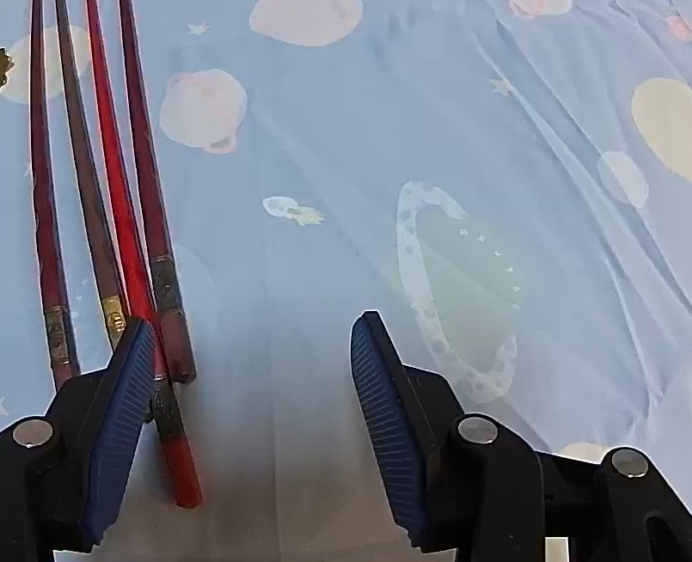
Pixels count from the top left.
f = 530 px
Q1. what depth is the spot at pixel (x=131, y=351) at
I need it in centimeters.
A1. 10.2 centimeters

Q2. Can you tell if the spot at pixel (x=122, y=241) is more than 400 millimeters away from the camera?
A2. No

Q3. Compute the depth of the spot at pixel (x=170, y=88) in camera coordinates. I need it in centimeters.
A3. 18.9 centimeters

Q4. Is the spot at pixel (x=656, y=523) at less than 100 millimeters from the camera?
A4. Yes

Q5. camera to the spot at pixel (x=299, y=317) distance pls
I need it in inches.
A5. 6.2 inches

